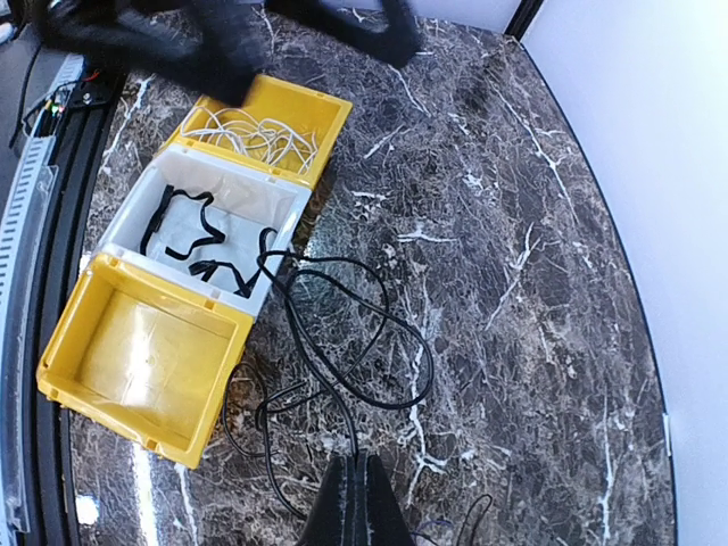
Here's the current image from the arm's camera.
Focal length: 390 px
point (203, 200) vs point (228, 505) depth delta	4 inches
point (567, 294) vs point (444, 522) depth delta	5 inches
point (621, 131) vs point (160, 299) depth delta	8 inches
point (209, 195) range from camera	14 inches
